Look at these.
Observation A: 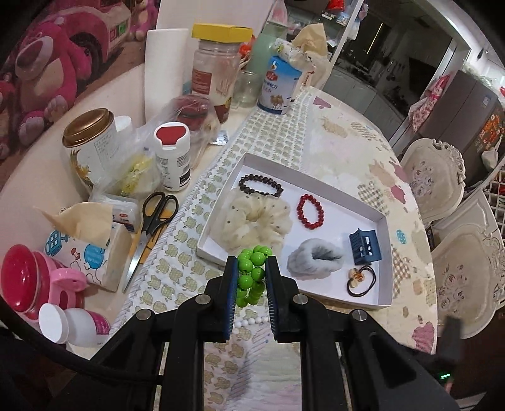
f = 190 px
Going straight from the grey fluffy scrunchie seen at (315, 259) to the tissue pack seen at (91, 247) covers 29.7 cm.
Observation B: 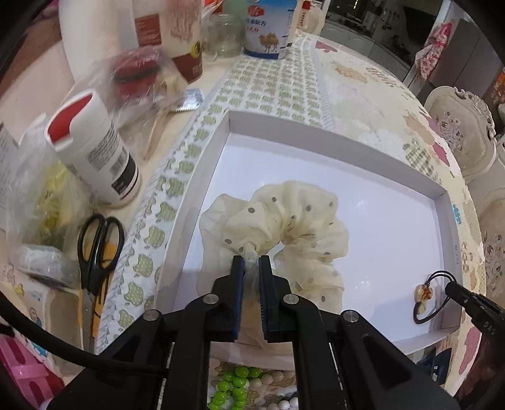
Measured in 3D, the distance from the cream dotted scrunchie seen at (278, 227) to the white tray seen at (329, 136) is 12.7 cm.
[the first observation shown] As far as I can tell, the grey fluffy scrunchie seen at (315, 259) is 24.9 cm from the camera.
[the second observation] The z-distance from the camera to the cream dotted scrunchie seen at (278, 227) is 13.0 cm.
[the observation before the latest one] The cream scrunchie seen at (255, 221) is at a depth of 28.0 cm.
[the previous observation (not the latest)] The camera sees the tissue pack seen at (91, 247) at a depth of 18.0 cm.
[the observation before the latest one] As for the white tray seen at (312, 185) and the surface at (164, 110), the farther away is the white tray seen at (312, 185).
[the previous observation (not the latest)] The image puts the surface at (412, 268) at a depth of 34.4 cm.
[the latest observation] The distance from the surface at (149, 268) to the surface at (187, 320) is 9.6 cm.
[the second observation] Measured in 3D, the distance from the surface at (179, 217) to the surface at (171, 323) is 7.8 cm.
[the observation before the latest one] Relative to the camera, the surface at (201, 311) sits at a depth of 6.9 cm.
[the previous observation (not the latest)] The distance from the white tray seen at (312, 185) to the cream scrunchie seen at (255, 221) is 15.9 cm.
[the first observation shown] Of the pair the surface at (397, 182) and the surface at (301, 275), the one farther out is the surface at (397, 182).
